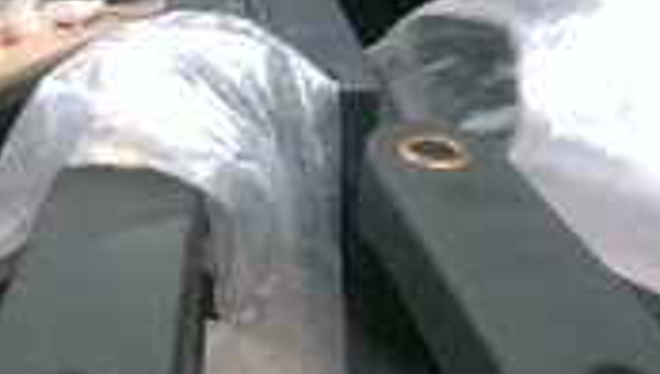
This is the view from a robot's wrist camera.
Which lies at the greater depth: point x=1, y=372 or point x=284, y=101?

point x=284, y=101

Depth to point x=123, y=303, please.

2.4 in

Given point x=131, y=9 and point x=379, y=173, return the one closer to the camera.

point x=379, y=173

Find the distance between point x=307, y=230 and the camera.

3.7 in

